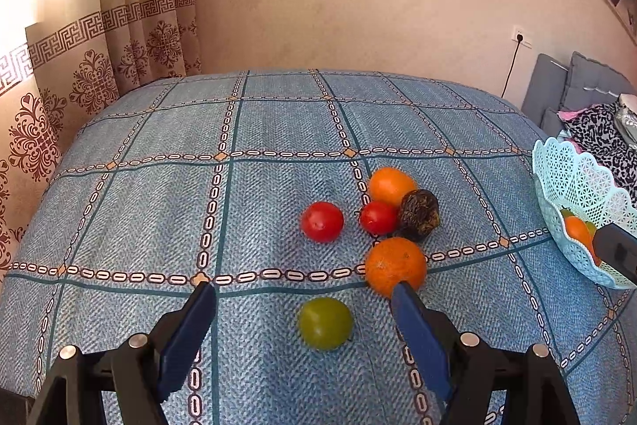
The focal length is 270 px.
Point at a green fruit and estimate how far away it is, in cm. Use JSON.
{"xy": [324, 323], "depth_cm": 13.2}
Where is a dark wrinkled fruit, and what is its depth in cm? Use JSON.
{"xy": [419, 213], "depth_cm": 17.7}
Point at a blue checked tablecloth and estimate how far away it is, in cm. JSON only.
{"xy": [259, 124], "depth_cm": 28.9}
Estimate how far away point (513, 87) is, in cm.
103.1
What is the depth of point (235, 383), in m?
0.125
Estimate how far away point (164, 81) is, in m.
0.424
